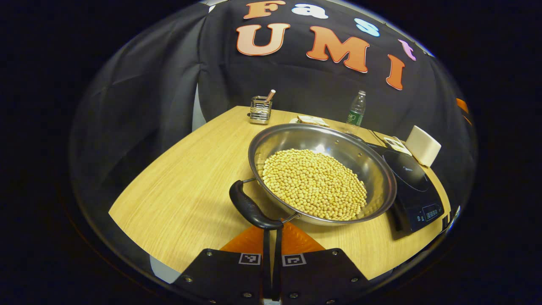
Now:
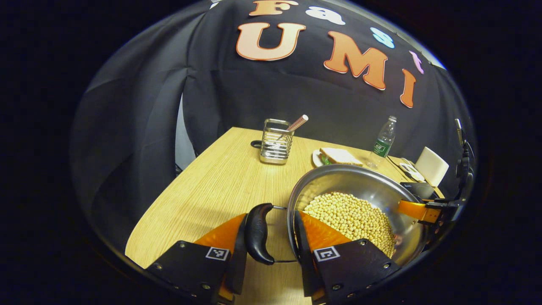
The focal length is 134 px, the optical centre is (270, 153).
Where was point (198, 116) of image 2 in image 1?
[211, 100]
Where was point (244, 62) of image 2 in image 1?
[244, 57]
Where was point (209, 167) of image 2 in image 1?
[216, 126]
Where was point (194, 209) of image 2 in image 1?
[203, 143]
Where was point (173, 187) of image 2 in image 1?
[192, 135]
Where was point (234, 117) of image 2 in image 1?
[239, 99]
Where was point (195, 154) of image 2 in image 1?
hidden
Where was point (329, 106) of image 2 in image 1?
[313, 87]
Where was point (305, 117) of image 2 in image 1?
[272, 90]
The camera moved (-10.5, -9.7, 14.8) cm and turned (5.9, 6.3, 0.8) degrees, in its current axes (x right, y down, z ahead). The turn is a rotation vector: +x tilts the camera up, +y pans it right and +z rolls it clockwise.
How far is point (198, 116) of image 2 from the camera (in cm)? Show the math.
Match in image 1: (211, 100)
Lens distortion: too large to triangulate
Estimated depth ≈ 56.4 cm
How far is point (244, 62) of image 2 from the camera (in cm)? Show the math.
Match in image 1: (244, 57)
Lens distortion: too large to triangulate
Estimated depth ≈ 45.0 cm
